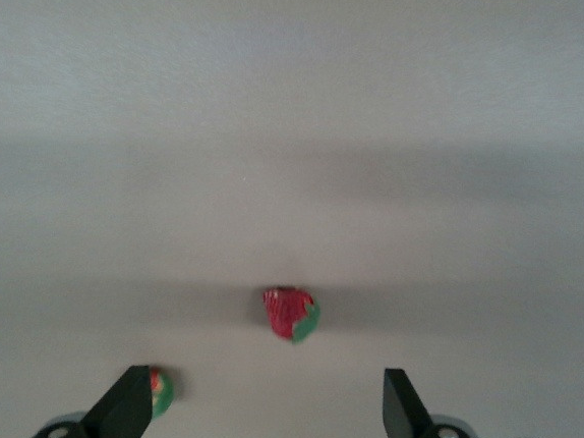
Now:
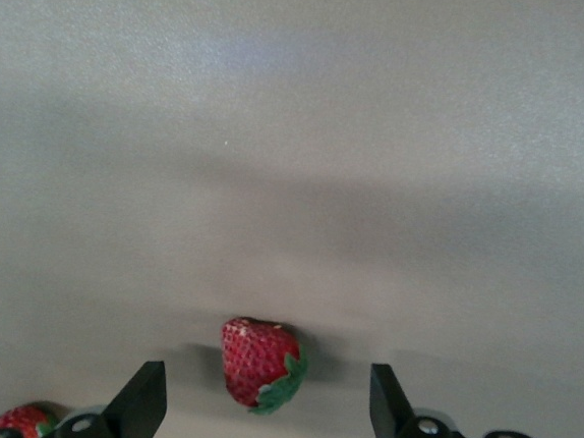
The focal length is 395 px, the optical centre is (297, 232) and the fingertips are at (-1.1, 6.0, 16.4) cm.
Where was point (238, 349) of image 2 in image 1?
[275, 306]
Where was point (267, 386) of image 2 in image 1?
[297, 325]
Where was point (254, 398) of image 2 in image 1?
[290, 334]
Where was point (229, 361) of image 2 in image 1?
[271, 313]
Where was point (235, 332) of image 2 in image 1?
[271, 296]
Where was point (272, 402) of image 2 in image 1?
[302, 334]
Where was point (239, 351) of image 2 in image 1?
[276, 307]
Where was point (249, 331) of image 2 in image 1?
[280, 295]
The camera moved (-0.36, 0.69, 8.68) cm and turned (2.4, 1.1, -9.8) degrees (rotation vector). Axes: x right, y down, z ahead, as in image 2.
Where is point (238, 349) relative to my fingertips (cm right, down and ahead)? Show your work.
In image 1: (275, 306)
Lens distortion: small
With the camera's turn undone = (275, 306) rotated by (-2.4, -1.1, 9.8) degrees = (253, 318)
Parallax in y = 318 - 349 = -31 px
Pixels from centre = 318 - 232 = 86 px
Depth = (focal length * move down - pixels from centre * move ahead) / parallax = (395 * 0.69 - 86 * 8.68) / (-31) = (272.55 - 746.48) / (-31) = -473.93 / (-31) = 15.3 cm
Right of the camera = (x - centre x) * depth / focal length = (238 - 297) * 15.3 / 395 = -2.3 cm
Down from the camera = (y - centre y) * depth / focal length = (349 - 232) * 15.3 / 395 = 4.5 cm
Offset = (right, down, depth) - fingertips = (-2.3, 4.5, 15.3) - (-1.1, 6.0, 16.4) = (-1.2, -1.5, -1.1) cm
Is that point where the fingertips would close? maybe
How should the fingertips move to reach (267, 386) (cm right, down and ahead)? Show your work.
In image 1: (297, 325)
Lens distortion: small
With the camera's turn undone = (297, 325) rotated by (-2.4, -1.1, 9.8) degrees = (272, 341)
Parallax in y = 341 - 386 = -45 px
Pixels from centre = 341 - 232 = 109 px
Depth = (focal length * move down - pixels from centre * move ahead) / parallax = (395 * 0.69 - 109 * 8.68) / (-45) = (272.55 - 946.12) / (-45) = -673.57 / (-45) = 15.0 cm
Right of the camera = (x - centre x) * depth / focal length = (267 - 297) * 15.0 / 395 = -1.1 cm
Down from the camera = (y - centre y) * depth / focal length = (386 - 232) * 15.0 / 395 = 5.8 cm
Offset = (right, down, depth) - fingertips = (-1.1, 5.8, 15.0) - (-1.1, 6.0, 16.4) = (0.0, -0.2, -1.4) cm
Is that point where the fingertips would close? yes
